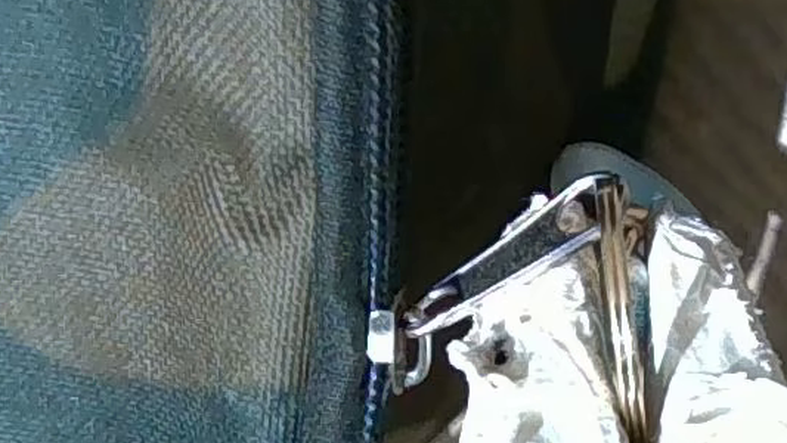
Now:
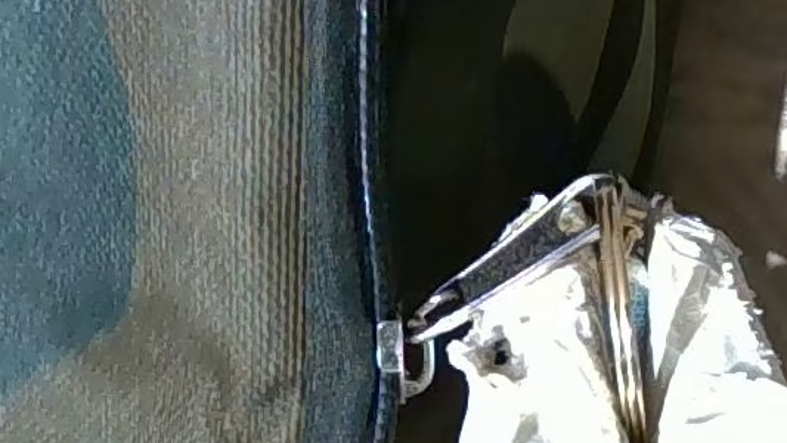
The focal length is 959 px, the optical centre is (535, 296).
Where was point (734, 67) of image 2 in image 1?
out of view
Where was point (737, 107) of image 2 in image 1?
out of view
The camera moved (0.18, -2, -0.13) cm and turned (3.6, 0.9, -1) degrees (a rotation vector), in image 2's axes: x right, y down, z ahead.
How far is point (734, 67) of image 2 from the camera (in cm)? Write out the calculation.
Match in image 1: out of view, so can't triangulate
Estimated depth ≈ 23.8 cm
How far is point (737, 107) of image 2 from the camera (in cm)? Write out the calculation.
Match in image 1: out of view, so can't triangulate
Estimated depth ≈ 23.9 cm
